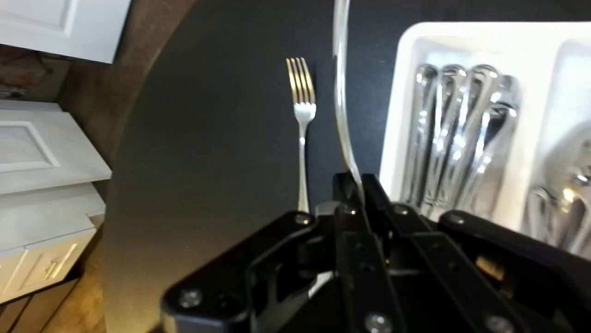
Calculate the distance from the rack at pixel (398, 116) to the surface at (83, 251).
around 205.4 cm
Calculate the distance from the surface at (29, 268) to the surface at (493, 100).
around 188.9 cm
Calculate the distance from the surface at (368, 321) to the surface at (260, 30).
around 36.4 cm
Calculate the distance from the surface at (114, 115) to the surface at (325, 84).
around 160.5 cm
How far is the rack at pixel (398, 116) from me, looking through this camera?
around 26.9 cm
Camera distance of the surface at (114, 115)?
around 165.2 cm
